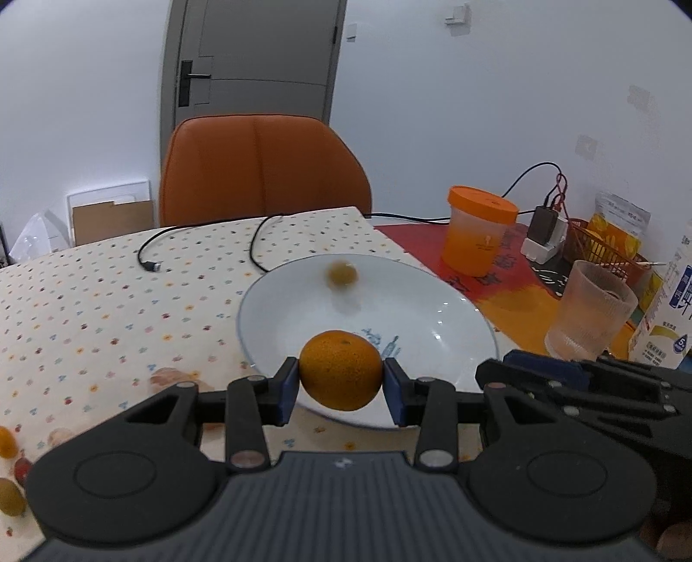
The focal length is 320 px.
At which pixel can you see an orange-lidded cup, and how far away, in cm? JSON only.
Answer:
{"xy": [479, 231], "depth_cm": 38.9}

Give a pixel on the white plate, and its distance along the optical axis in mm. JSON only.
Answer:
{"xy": [277, 311], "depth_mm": 264}

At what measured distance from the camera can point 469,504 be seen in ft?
0.145

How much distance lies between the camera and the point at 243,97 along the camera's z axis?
1.312 meters

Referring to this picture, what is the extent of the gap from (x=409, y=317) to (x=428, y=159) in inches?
36.35

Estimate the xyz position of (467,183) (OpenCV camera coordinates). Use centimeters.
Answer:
(38.9, -33.2, 92.6)

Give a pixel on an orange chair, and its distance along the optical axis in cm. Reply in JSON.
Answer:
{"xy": [264, 169], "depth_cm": 63.0}

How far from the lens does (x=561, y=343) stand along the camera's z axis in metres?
0.281

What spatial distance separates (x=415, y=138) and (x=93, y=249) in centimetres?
107.9

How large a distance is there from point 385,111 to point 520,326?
115.9 cm

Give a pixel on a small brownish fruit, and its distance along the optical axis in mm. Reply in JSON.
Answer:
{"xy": [342, 273], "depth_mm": 314}

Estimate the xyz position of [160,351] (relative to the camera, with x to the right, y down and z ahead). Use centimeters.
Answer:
(-15.1, 5.1, 23.0)

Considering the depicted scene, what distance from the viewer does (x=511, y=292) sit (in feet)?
1.332

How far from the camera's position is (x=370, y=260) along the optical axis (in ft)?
1.085

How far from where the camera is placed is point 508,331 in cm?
32.7

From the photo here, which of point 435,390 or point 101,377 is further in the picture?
point 101,377

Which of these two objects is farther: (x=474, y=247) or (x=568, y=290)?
(x=474, y=247)

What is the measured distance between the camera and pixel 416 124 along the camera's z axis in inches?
41.54

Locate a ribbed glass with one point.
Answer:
(588, 314)

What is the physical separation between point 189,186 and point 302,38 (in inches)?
52.98

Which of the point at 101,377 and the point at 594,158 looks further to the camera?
the point at 594,158

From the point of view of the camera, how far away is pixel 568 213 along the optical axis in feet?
2.127
